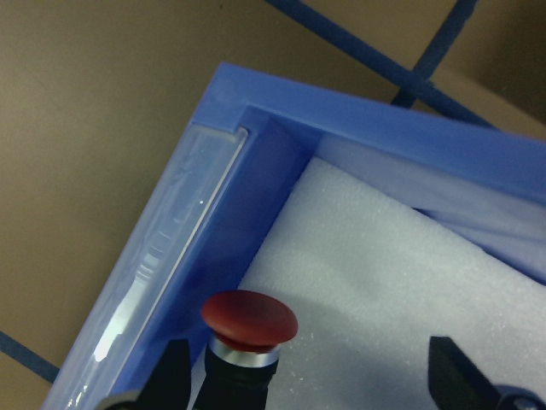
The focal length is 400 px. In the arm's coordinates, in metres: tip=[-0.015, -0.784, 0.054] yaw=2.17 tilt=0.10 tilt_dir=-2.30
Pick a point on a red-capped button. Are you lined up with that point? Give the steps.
Red-capped button: at (249, 320)
Where the gripper would land: (303, 329)
Error right in the picture ≈ -0.022 m
Error up in the picture ≈ 0.016 m
Picture right, in the arm's axes = (cos(yaw), sin(yaw)) = (cos(2.17), sin(2.17)) = (-0.564, 0.826)
Picture up, in the arm's axes = (-sin(yaw), cos(yaw)) = (-0.826, -0.564)
Move = error right × picture right + error up × picture up = -0.022 × (-0.564, 0.826) + 0.016 × (-0.826, -0.564) = (-0.001, -0.027) m
New position = tip + move = (-0.015, -0.784) + (-0.001, -0.027) = (-0.016, -0.811) m
Distance to move = √((-0.001)² + (-0.027)²) = 0.027 m
Lined up (within 0.02 m)? 0.027 ≥ 0.02, so no
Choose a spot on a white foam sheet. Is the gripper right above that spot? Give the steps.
White foam sheet: at (376, 279)
Where the gripper would land: (303, 329)
Error right in the picture ≈ 0.034 m
Error up in the picture ≈ 0.023 m
Picture right, in the arm's axes = (cos(yaw), sin(yaw)) = (cos(2.17), sin(2.17)) = (-0.564, 0.826)
Picture up, in the arm's axes = (-sin(yaw), cos(yaw)) = (-0.826, -0.564)
Move = error right × picture right + error up × picture up = 0.034 × (-0.564, 0.826) + 0.023 × (-0.826, -0.564) = (-0.038, 0.015) m
New position = tip + move = (-0.015, -0.784) + (-0.038, 0.015) = (-0.053, -0.769) m
Distance to move = √((-0.038)² + 0.015²) = 0.041 m
Lined up (within 0.02 m)? 0.041 ≥ 0.02, so no
